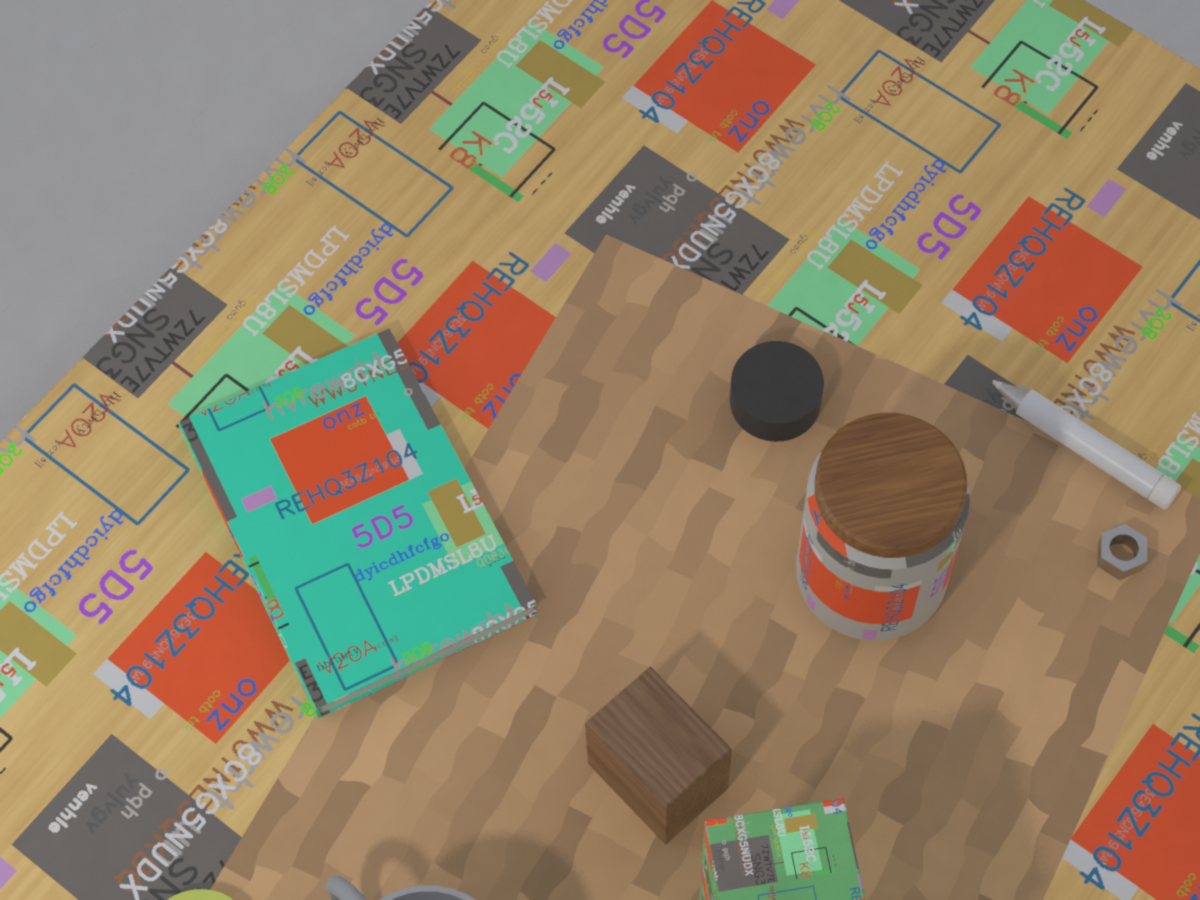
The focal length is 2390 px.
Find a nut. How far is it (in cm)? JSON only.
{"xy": [1128, 540], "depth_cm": 136.4}
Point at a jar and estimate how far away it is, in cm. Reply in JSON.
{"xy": [881, 526], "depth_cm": 123.7}
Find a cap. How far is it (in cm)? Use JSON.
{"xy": [776, 391], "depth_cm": 139.0}
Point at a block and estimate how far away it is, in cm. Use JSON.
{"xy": [658, 755], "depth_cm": 124.8}
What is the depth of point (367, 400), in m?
1.403
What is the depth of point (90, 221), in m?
2.485
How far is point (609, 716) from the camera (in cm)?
125.8
